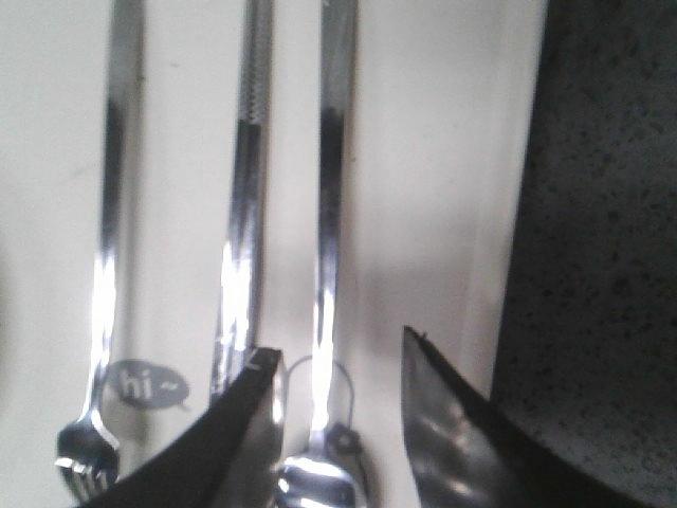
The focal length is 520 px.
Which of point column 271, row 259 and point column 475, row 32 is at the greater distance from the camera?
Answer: point column 271, row 259
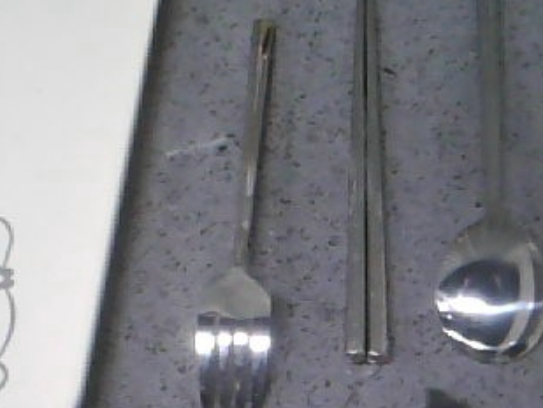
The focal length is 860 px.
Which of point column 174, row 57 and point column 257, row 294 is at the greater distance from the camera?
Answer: point column 174, row 57
